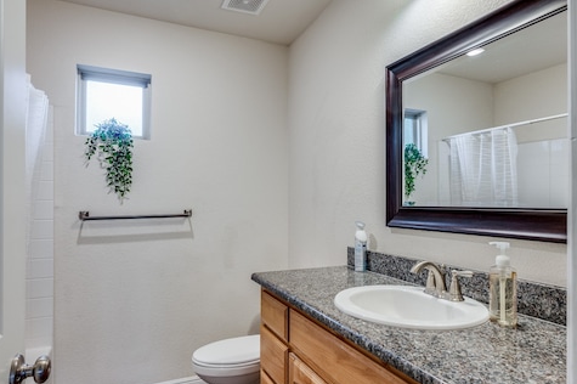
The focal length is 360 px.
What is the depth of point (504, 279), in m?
1.045
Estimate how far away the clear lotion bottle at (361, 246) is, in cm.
180.6
